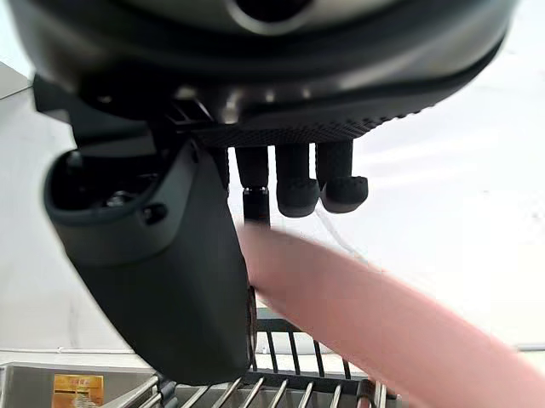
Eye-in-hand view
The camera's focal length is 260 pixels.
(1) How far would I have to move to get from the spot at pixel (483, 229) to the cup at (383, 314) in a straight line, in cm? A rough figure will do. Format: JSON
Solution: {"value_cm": 43}
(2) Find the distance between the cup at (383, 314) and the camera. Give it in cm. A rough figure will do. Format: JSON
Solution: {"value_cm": 9}
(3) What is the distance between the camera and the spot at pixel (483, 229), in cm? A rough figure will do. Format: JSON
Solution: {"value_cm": 40}
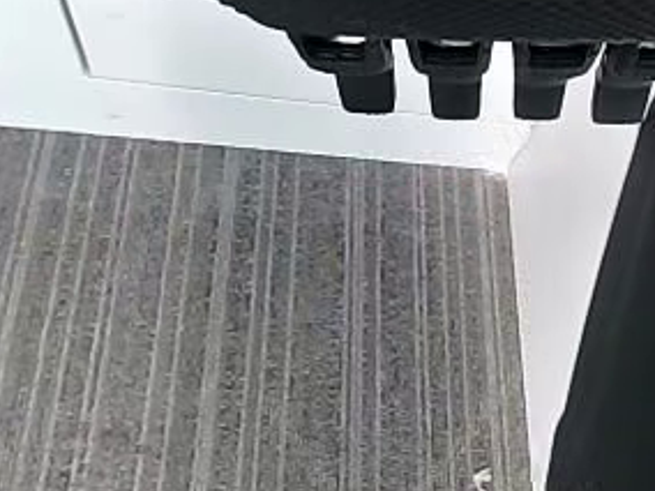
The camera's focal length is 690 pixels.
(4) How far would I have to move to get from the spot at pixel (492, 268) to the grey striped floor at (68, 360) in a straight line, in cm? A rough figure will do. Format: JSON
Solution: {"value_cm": 37}
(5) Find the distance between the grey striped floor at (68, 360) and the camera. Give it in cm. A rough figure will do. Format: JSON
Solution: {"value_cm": 63}
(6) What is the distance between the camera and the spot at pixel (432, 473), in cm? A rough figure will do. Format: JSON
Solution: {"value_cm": 62}
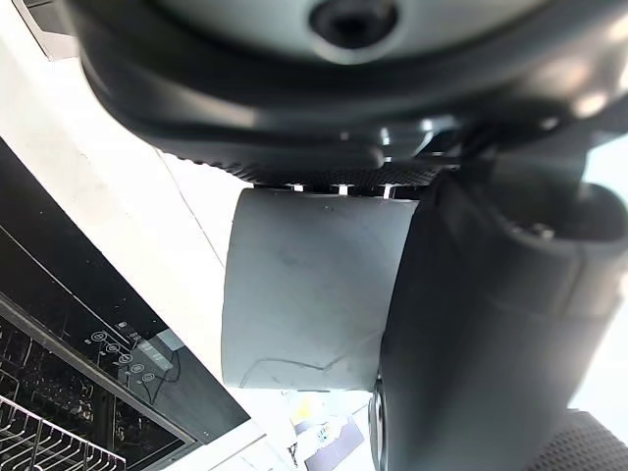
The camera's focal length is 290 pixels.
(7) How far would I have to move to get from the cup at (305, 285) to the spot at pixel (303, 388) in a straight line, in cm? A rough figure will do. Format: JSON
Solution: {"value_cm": 3}
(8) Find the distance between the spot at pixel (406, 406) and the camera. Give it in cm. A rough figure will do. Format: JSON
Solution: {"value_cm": 6}
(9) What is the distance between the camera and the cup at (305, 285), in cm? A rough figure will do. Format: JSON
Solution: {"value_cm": 7}
